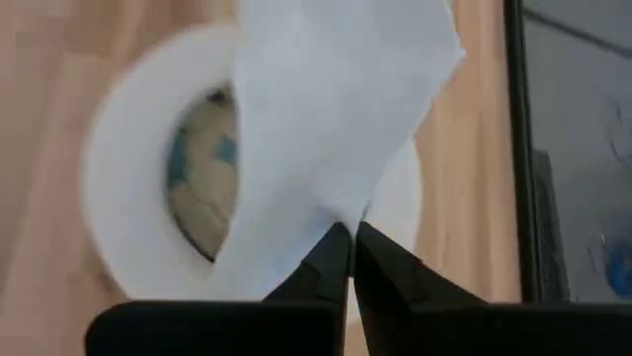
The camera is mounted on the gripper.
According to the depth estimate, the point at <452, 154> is 17.7 in from the camera.
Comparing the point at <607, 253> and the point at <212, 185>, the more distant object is the point at <607, 253>.
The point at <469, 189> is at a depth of 17.7 in.
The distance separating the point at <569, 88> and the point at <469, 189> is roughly 77.1 in.
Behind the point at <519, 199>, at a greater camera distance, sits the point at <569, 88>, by 54.3 in.
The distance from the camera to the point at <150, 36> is 13.5 in.
